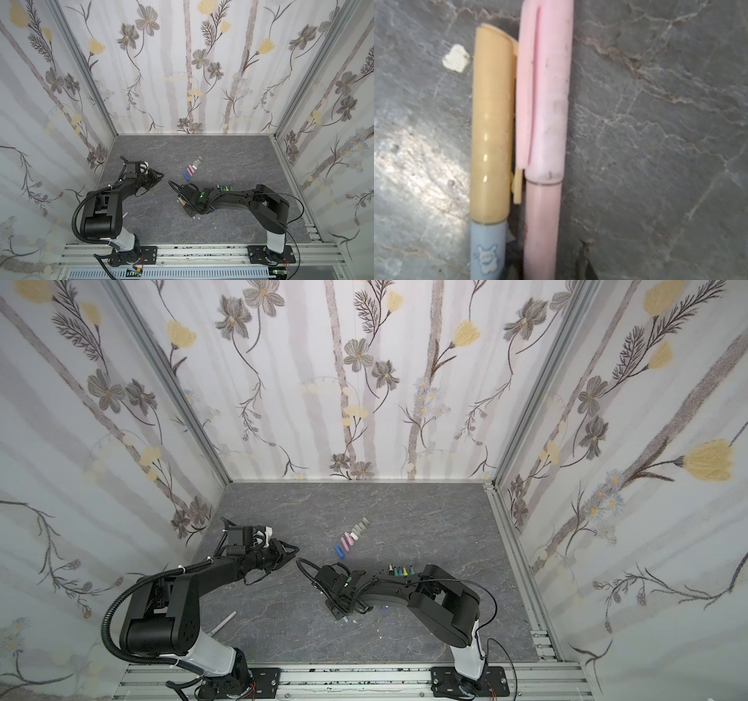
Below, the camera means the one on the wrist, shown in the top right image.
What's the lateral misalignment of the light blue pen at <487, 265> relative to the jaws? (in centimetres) The sideways correction needed to align the end effector with the light blue pen at <487, 265> is 1.8 cm to the left.
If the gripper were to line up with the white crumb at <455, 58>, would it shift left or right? In this image, the white crumb at <455, 58> sits on the gripper's left.
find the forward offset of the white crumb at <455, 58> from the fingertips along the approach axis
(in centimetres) To be level with the white crumb at <455, 58>, the gripper must still advance 2.9 cm.
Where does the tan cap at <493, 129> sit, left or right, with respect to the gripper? From the hand's current position, the tan cap at <493, 129> is to the left.
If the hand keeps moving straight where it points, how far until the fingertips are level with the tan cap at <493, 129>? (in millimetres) The fingertips would draw even with the tan cap at <493, 129> after a forward move of 10 mm.
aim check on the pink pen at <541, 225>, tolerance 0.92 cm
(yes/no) No
